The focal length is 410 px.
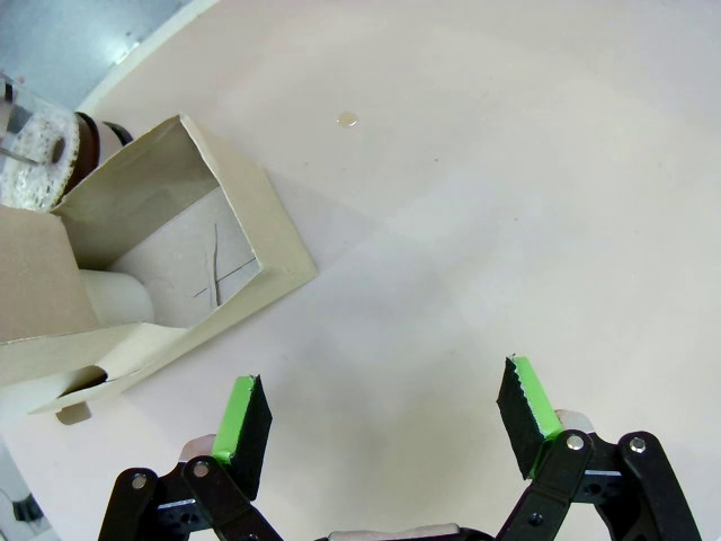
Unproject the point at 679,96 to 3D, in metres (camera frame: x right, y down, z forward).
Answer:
(0.242, -0.136, 0.219)

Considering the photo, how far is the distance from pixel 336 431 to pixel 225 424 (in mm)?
143

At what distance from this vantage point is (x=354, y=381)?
23.9 cm

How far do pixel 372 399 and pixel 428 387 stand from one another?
0.034 meters

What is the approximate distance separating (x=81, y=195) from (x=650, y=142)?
354mm

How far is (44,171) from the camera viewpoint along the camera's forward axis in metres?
0.168

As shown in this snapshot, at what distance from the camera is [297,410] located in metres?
0.243

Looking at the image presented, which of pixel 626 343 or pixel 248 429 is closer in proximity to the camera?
pixel 248 429

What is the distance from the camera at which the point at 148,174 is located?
0.198m

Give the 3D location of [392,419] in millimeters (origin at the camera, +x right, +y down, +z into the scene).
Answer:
(19, 86, 235)

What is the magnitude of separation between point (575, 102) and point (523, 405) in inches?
8.56

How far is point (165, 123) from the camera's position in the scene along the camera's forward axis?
16.6cm

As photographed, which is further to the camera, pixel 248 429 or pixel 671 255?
pixel 671 255

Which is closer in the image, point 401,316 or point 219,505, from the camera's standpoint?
point 219,505

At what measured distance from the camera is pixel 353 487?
0.773ft

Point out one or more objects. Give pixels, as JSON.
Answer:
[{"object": "carrier", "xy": [265, 241]}]

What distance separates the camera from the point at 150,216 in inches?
9.50

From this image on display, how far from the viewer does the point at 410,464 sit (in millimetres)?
232
